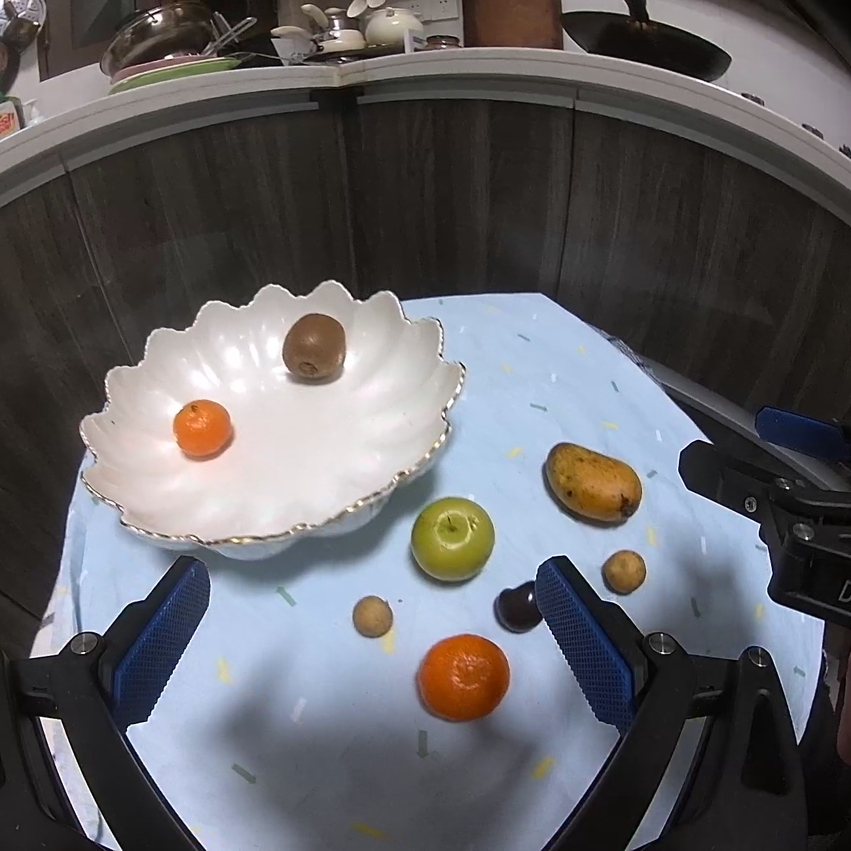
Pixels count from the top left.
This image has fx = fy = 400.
Who's closer to the camera, the larger mandarin near (x=464, y=676) or the small mandarin near (x=202, y=427)?
A: the small mandarin
B: the larger mandarin
Answer: B: the larger mandarin
Planning a pinch grasp on the kiwi: how wide is it?
A: 2.7 centimeters
B: 21.3 centimeters
C: 10.7 centimeters
D: 5.4 centimeters
Answer: D: 5.4 centimeters
Out of the white scalloped bowl and the dark plum, which is closer in?
A: the dark plum
B: the white scalloped bowl
Answer: A: the dark plum
Using depth, how far is the white scalloped bowl near (x=378, y=452) from the pale blue tablecloth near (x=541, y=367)?
A: 9.6 centimeters
B: 19.7 centimeters
C: 4.7 centimeters
D: 40.2 centimeters
Answer: B: 19.7 centimeters
Which would the camera see as farther away: the small brown longan or the pale blue tablecloth?
A: the small brown longan
B: the pale blue tablecloth
Answer: B: the pale blue tablecloth
